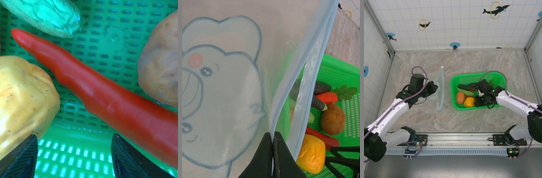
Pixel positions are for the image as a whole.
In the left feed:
The forward distance from the fingertips along the tool axis to the smooth glossy red chili at (x=106, y=100) is 3 centimeters.
Measured from the fingertips, the dimpled yellow-orange fruit at (x=3, y=107) is 5 centimeters away.
With respect to the fingers, the smooth glossy red chili at (x=106, y=100) is located on the right.
